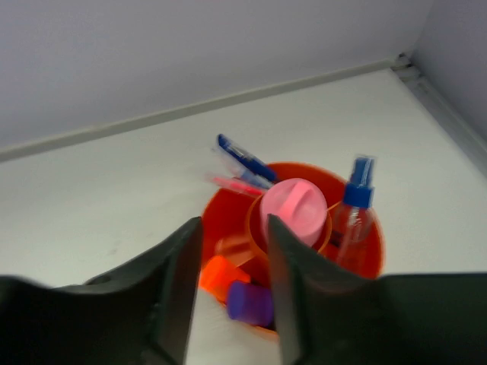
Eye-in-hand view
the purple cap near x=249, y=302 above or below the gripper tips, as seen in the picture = Below.
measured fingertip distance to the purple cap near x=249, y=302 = 8 centimetres.
